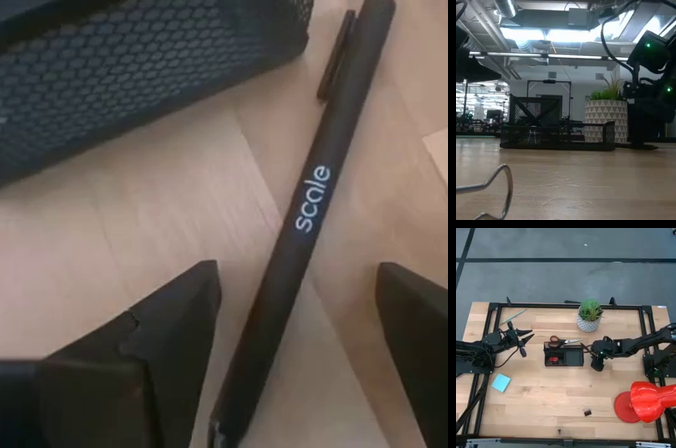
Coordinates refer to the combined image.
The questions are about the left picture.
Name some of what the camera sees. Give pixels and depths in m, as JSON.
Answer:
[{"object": "slim matte black pen", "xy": [301, 224], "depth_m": 0.100}]

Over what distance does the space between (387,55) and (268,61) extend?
0.04 m

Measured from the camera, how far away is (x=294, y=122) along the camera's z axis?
11.0 centimetres

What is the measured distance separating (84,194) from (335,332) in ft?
0.25

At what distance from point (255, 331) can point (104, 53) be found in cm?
7.0

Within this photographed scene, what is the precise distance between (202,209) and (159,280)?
2.1 centimetres

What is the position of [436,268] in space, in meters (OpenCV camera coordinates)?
(0.056, 0.012, 0.101)

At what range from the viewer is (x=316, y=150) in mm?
103

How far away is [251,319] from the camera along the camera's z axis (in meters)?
0.10

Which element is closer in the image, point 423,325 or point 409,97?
point 423,325

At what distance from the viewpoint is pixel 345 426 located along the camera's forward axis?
96mm

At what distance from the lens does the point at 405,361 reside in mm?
85

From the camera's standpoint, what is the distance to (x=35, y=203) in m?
0.11

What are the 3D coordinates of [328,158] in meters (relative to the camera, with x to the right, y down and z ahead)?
(0.027, -0.017, 0.102)

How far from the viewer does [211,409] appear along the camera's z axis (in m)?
0.10

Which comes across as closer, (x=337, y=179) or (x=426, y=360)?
(x=426, y=360)

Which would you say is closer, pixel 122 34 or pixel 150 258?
pixel 122 34

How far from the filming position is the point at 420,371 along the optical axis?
78 mm
